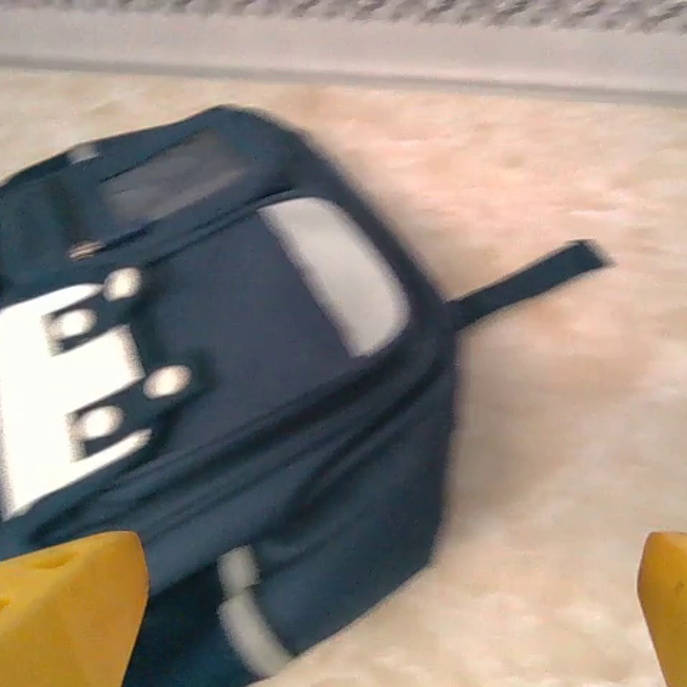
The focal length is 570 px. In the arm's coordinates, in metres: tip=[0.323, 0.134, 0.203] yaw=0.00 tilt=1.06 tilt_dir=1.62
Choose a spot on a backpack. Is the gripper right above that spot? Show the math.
Backpack: at (191, 387)
Where the gripper would land: (432, 672)
Offset right in the picture ≈ -0.093 m
Offset up in the picture ≈ 0.098 m
Picture right, in the arm's axes = (cos(yaw), sin(yaw)) = (cos(0.00), sin(0.00)) = (1.000, 0.000)
Picture up, in the arm's axes = (-sin(yaw), cos(yaw)) = (0.000, 1.000)
Move = offset right × picture right + offset up × picture up = -0.093 × (1.000, 0.000) + 0.098 × (0.000, 1.000) = (-0.093, 0.098) m
New position = tip + move = (0.323, 0.134) + (-0.093, 0.098) = (0.230, 0.232) m
Distance to move = √((-0.093)² + 0.098²) = 0.135 m
Lined up (within 0.02 m)? 0.135 ≥ 0.02, so no
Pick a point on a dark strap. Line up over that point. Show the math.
Dark strap: at (527, 279)
Where the gripper would land: (432, 672)
Offset right in the picture ≈ 0.073 m
Offset up in the picture ≈ 0.221 m
Picture right, in the arm's axes = (cos(yaw), sin(yaw)) = (cos(0.00), sin(0.00)) = (1.000, 0.000)
Picture up, in the arm's axes = (-sin(yaw), cos(yaw)) = (0.000, 1.000)
Move = offset right × picture right + offset up × picture up = 0.073 × (1.000, 0.000) + 0.221 × (0.000, 1.000) = (0.073, 0.221) m
New position = tip + move = (0.323, 0.134) + (0.073, 0.221) = (0.396, 0.355) m
Distance to move = √(0.073² + 0.221²) = 0.233 m
Lined up before the move (within 0.02 m)? 0.233 ≥ 0.02, so no
